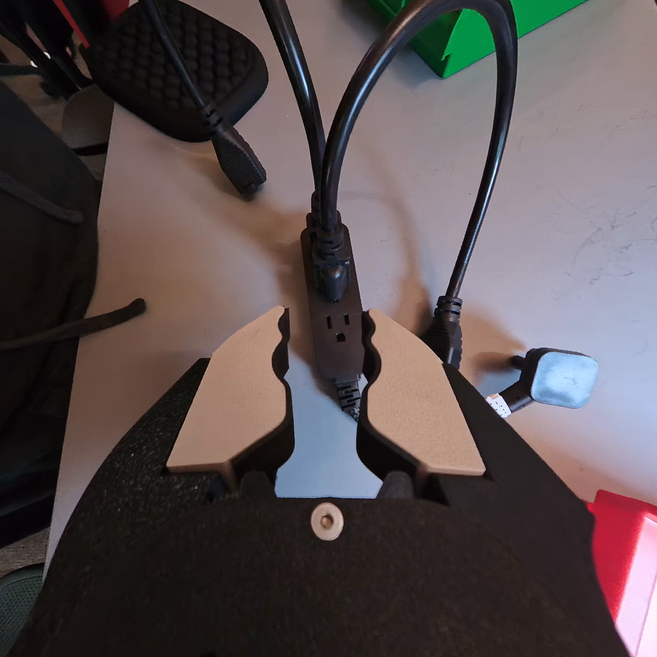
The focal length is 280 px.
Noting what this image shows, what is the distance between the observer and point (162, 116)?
0.26 meters

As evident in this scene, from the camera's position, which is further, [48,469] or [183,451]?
[48,469]

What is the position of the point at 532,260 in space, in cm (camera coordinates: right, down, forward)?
(16.7, -5.6, 22.5)

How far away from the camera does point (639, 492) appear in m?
0.18

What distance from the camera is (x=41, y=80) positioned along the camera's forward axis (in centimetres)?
132.4

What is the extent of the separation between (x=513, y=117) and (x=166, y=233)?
1.105 ft

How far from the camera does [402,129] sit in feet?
0.85

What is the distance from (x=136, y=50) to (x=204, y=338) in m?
0.30

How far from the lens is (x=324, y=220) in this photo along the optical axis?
13.8cm

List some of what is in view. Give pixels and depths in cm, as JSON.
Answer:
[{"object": "black power strip", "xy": [336, 334], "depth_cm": 18.8}, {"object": "bench", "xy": [533, 230], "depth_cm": 23.1}]

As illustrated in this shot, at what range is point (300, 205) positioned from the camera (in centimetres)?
24.7

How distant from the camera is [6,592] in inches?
9.22

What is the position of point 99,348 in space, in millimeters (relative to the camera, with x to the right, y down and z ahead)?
(-187, 16, 225)

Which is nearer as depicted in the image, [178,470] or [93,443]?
[178,470]

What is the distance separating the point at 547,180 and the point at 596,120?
0.271 ft

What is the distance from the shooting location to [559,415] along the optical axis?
19.8cm

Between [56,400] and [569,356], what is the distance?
0.36 metres

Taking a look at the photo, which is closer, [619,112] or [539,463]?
[539,463]
